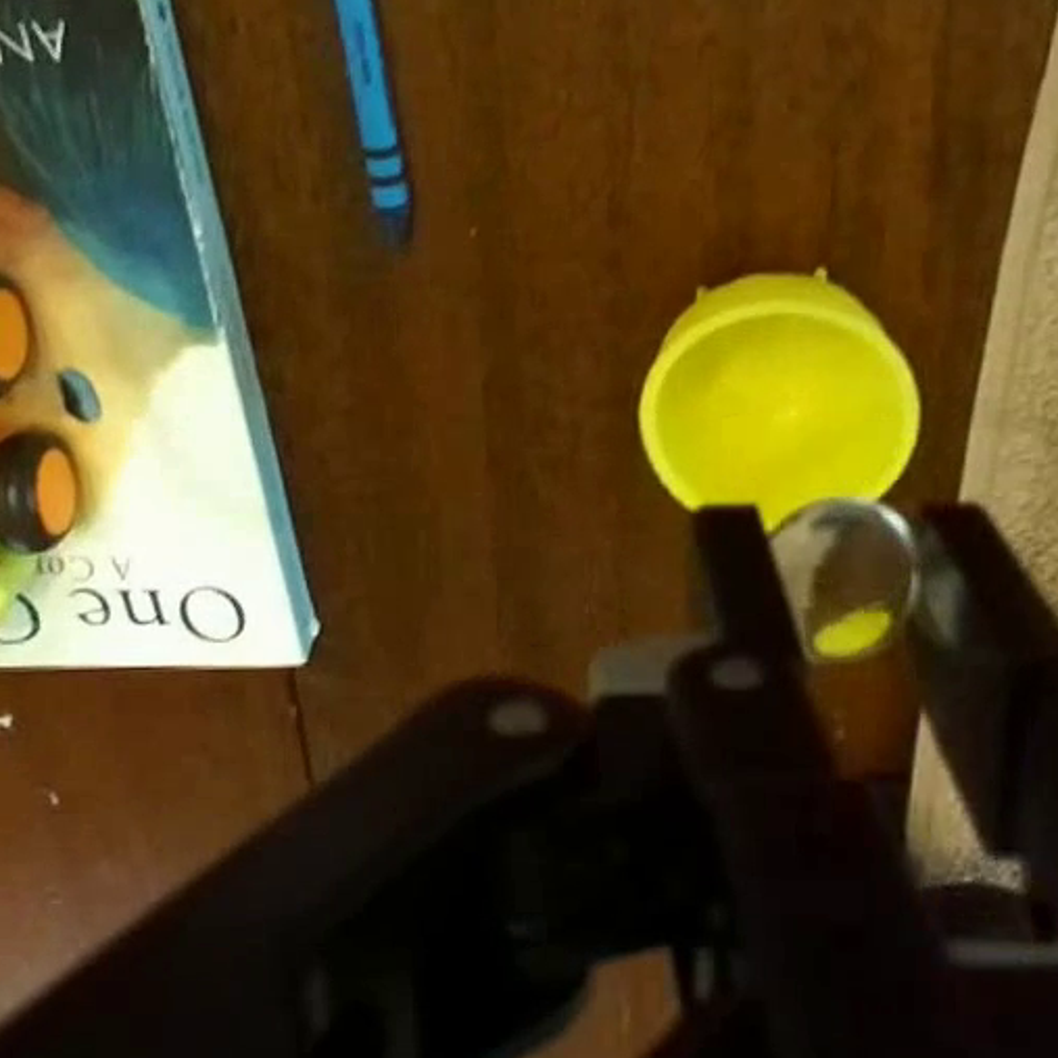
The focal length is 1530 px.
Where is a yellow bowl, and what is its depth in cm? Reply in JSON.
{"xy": [781, 382], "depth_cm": 34.1}
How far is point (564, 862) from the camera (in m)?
0.12
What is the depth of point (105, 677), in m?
0.43
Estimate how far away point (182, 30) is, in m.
0.33
